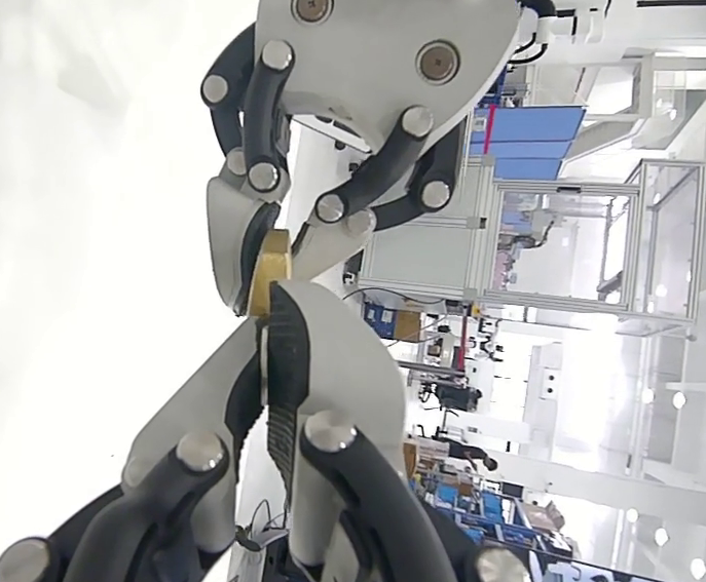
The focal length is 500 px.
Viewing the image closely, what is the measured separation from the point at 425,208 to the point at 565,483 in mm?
6368

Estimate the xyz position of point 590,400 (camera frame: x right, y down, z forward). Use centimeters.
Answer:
(271.7, 127.4, 626.0)

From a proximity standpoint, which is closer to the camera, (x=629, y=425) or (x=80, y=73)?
(x=80, y=73)

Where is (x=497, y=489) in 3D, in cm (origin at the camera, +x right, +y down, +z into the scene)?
(163.5, 223.6, 586.4)

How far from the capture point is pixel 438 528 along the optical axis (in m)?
0.08

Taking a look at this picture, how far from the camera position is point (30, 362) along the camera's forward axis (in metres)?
0.24

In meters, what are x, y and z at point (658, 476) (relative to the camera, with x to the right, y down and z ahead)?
(3.317, 2.035, 5.931)

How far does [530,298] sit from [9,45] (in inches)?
136.23

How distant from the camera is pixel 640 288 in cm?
381.4

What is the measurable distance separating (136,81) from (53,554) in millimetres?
323

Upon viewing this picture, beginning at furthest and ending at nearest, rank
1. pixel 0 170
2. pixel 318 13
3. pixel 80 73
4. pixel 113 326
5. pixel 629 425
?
pixel 629 425, pixel 113 326, pixel 80 73, pixel 0 170, pixel 318 13

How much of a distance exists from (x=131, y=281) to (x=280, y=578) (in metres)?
2.63

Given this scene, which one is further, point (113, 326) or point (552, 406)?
point (552, 406)

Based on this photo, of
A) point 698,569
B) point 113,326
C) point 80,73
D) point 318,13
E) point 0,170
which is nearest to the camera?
point 318,13

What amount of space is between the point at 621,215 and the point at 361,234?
417.9 cm

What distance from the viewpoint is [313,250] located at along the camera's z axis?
157mm

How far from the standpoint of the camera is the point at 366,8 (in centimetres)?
14.0

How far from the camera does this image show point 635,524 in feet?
18.19

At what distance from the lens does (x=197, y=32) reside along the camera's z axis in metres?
0.37

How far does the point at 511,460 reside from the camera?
19.823 ft

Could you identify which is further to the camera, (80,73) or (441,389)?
(441,389)

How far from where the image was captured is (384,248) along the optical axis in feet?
11.61

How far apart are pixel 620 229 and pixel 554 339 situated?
108.90 inches
